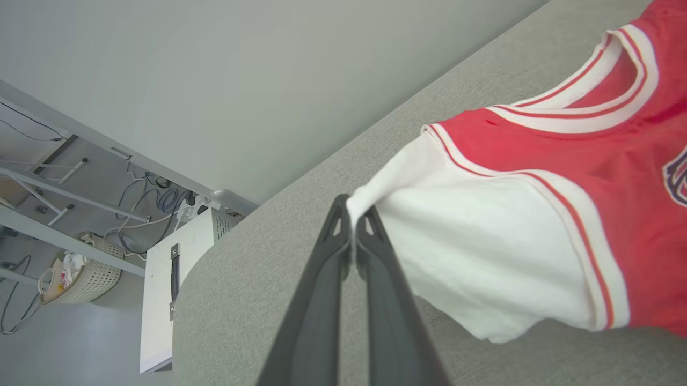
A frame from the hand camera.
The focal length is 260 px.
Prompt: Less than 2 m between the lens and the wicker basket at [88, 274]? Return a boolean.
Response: True

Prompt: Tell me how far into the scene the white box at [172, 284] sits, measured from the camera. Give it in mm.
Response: Around 648 mm

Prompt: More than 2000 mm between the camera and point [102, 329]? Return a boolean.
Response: False

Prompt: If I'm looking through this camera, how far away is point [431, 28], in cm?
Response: Around 46.8 cm

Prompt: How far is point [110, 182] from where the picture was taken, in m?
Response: Around 1.492 m

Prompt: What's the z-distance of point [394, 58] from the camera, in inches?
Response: Around 19.4 in

